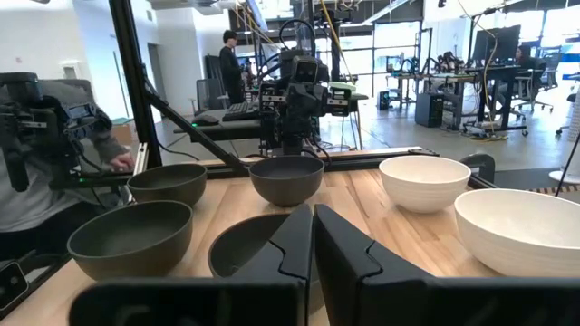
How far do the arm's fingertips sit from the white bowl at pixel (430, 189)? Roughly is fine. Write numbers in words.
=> four hundred twenty-one millimetres
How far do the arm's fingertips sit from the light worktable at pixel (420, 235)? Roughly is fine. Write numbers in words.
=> four hundred eight millimetres
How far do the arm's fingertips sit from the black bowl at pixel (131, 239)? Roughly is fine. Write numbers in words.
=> four hundred thirty-eight millimetres
